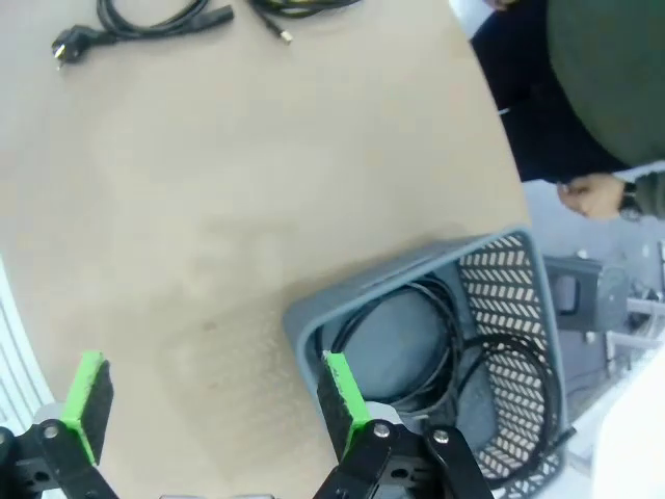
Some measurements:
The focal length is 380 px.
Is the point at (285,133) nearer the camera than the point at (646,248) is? yep
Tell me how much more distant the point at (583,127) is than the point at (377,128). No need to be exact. The front-to-back separation from the point at (377,128) back to the point at (583,127) is 103 mm.
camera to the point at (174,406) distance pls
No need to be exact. From where the picture was taken, the point at (174,406) is about 333 mm away.
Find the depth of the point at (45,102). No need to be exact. Seen from the camera, the point at (45,102) lies at a depth of 294 mm.
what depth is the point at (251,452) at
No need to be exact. Looking through the camera, the point at (251,452) is about 350 mm away.
